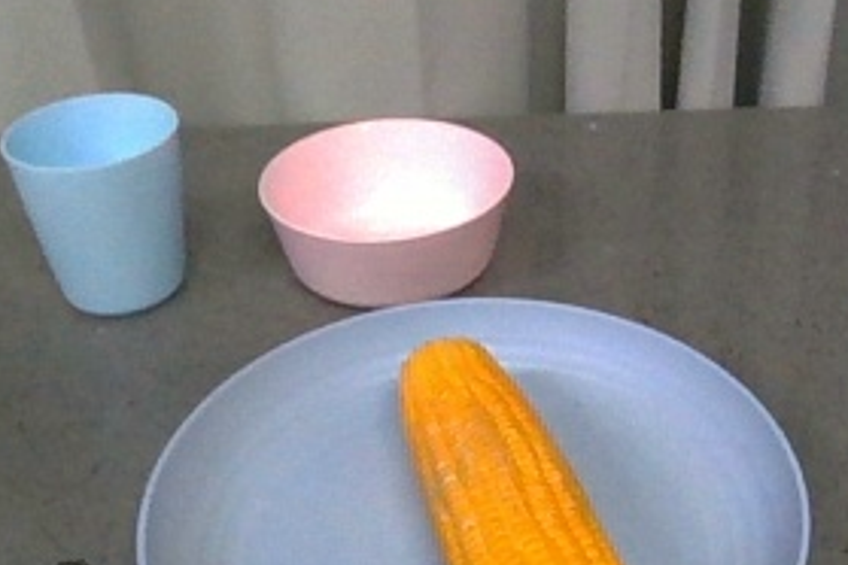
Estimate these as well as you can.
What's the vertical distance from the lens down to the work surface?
304 mm.
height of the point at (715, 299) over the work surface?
0 mm.
